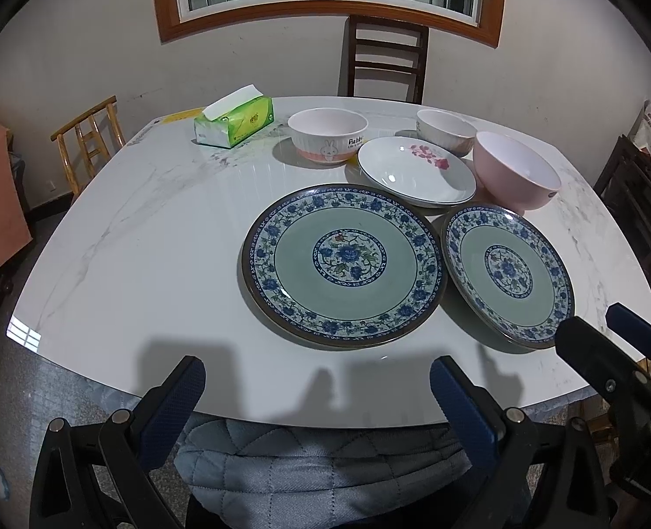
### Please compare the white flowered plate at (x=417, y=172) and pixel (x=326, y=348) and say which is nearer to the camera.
It looks like pixel (x=326, y=348) is nearer.

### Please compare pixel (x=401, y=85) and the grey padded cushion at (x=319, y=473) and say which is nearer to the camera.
It looks like the grey padded cushion at (x=319, y=473) is nearer.

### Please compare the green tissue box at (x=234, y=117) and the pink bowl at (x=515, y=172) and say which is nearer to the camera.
It looks like the pink bowl is nearer.

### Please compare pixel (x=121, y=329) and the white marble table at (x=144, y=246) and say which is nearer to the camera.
It looks like pixel (x=121, y=329) is nearer.

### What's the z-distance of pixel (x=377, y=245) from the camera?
It's 279 millimeters away.

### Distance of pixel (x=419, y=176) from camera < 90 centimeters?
Yes.

